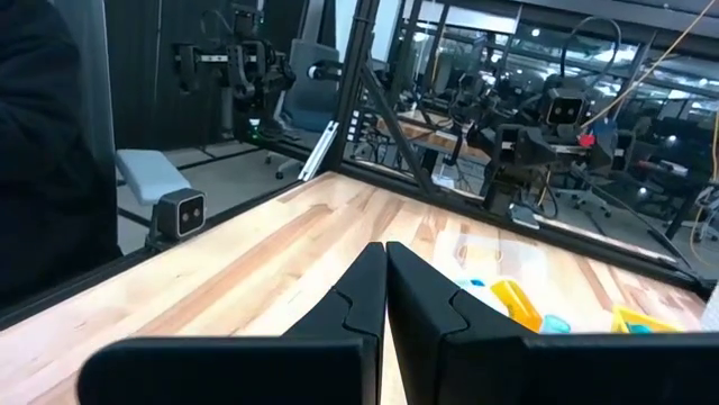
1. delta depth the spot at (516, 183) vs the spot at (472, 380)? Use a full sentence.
The front-to-back separation from the spot at (472, 380) back to the spot at (516, 183) is 656 mm.
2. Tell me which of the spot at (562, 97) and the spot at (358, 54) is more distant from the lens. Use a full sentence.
Given the spot at (562, 97) and the spot at (358, 54), the farther one from the lens is the spot at (358, 54).
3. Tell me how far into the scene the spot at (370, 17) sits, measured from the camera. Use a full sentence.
From the lens, the spot at (370, 17) is about 714 mm away.
